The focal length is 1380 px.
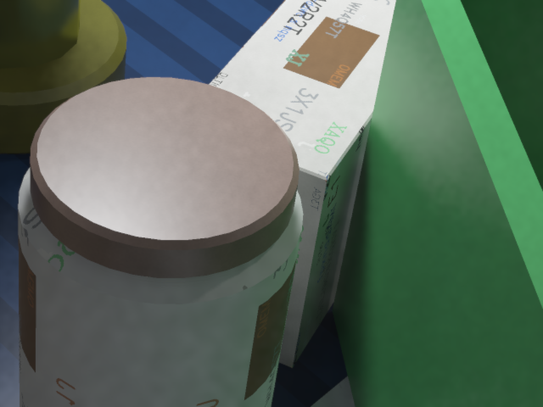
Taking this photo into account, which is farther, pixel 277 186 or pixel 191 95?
pixel 191 95

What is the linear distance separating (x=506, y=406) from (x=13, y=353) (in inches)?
9.27

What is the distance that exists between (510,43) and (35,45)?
0.232 metres

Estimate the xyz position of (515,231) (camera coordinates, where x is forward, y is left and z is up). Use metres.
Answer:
(0.365, -0.064, -0.008)

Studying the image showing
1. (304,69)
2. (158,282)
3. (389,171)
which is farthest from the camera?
(304,69)

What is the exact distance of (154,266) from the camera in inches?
15.37

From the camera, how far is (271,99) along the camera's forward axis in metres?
0.516

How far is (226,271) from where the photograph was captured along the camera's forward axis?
0.401m

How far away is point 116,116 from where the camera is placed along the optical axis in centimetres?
42.6

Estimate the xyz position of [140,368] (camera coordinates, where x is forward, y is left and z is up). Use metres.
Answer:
(0.413, 0.039, -0.049)

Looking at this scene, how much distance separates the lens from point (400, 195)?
47.2cm

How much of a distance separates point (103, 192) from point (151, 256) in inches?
1.01

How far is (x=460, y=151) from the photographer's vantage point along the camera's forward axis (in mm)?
408

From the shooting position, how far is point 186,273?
1.291 feet

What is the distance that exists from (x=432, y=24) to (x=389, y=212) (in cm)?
7.8

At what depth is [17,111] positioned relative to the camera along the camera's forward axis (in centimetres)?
60.8

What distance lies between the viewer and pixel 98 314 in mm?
402

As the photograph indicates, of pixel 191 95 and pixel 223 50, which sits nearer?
pixel 191 95

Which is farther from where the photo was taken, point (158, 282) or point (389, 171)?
point (389, 171)

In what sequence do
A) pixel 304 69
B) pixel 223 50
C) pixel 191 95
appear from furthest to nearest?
pixel 223 50 → pixel 304 69 → pixel 191 95

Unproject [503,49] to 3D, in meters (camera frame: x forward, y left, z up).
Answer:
(0.480, -0.081, 0.054)

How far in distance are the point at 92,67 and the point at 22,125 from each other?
42mm

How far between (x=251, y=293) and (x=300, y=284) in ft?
0.374
